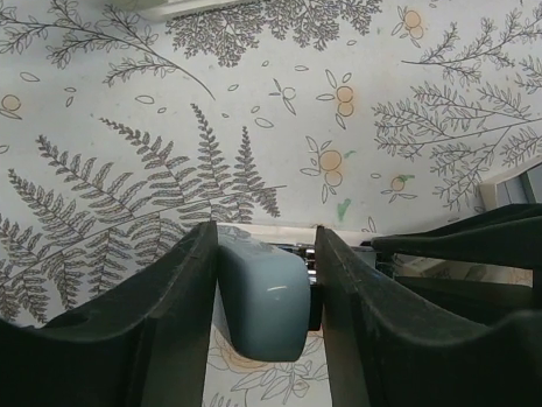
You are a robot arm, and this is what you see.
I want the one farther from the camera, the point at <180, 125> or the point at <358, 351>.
The point at <180, 125> is further away.
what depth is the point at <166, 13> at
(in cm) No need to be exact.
I'd say 21 cm.
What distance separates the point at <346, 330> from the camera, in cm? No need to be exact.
It's 9 cm away.
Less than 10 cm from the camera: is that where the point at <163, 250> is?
No.
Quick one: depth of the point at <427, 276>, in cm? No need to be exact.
That's 24 cm.
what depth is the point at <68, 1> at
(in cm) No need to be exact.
It's about 21 cm away.
